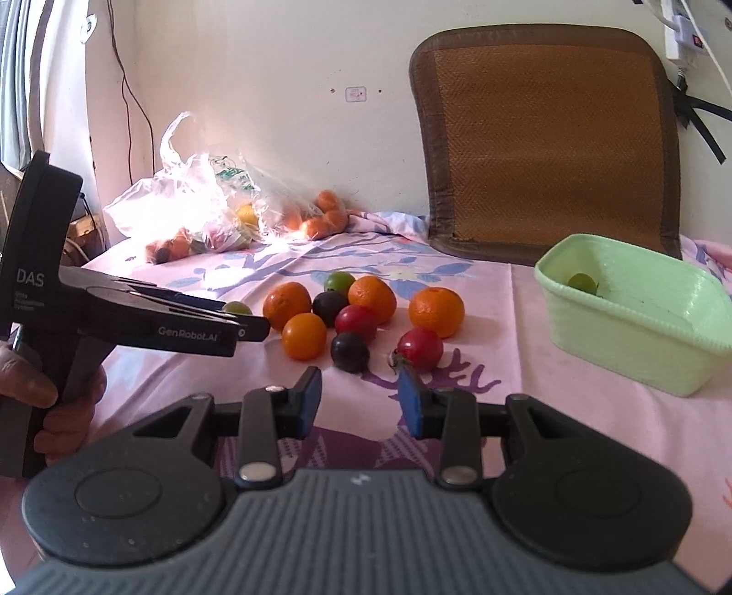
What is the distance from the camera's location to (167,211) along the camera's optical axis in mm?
469

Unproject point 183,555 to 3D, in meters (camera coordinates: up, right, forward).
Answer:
(-0.038, -0.025, 0.034)

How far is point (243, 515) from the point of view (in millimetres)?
44

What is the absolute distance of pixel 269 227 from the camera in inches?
17.39

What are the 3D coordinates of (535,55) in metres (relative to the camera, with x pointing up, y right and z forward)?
(0.307, 0.230, 0.316)

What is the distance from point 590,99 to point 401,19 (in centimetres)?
28.3

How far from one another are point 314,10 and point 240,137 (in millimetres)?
268

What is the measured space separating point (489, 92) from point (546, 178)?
0.137 m

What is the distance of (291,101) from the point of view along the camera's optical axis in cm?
49.2

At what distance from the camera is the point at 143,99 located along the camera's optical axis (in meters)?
0.595

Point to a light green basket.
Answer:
[641, 338]

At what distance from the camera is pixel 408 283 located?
323mm

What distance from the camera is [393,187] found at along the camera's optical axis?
500 mm

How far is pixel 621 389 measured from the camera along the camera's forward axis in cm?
16.3

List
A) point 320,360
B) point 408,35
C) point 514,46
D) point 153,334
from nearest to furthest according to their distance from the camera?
point 153,334 < point 320,360 < point 514,46 < point 408,35

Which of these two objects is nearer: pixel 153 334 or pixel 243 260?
pixel 153 334

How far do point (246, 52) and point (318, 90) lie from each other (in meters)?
0.174

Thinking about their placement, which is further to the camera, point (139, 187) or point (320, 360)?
point (139, 187)

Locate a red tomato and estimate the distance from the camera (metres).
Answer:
(420, 348), 0.200 metres
